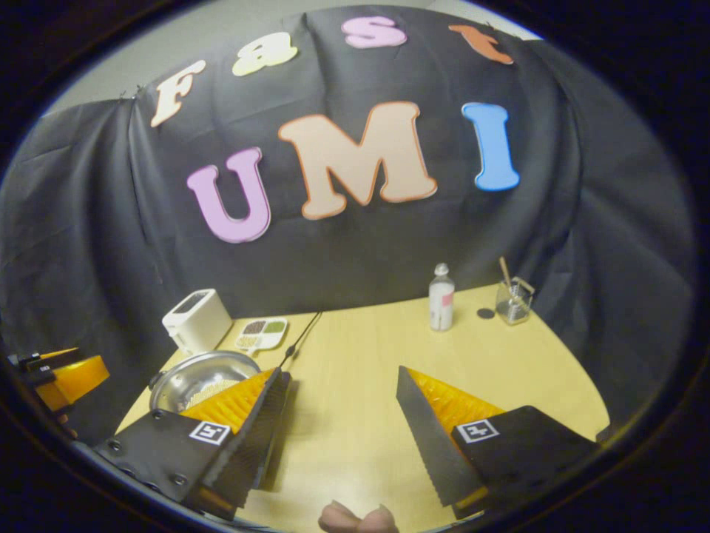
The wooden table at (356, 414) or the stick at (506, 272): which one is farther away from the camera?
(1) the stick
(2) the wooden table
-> (1)
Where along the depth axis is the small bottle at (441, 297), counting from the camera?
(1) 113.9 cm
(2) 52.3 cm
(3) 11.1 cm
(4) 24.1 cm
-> (2)
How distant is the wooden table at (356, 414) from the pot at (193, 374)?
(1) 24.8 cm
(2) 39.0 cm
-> (2)
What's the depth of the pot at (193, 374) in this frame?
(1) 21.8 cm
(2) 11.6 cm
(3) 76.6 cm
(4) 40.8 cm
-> (4)
